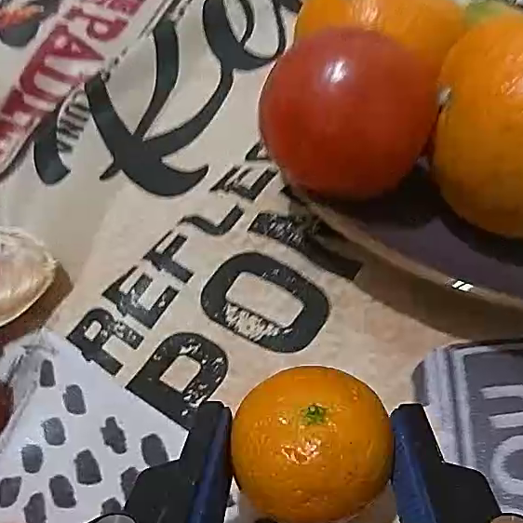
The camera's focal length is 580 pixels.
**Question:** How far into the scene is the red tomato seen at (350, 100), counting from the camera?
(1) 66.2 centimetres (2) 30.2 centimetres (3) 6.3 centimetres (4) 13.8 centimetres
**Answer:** 4

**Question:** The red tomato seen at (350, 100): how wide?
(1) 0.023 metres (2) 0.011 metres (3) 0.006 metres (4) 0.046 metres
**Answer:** 4

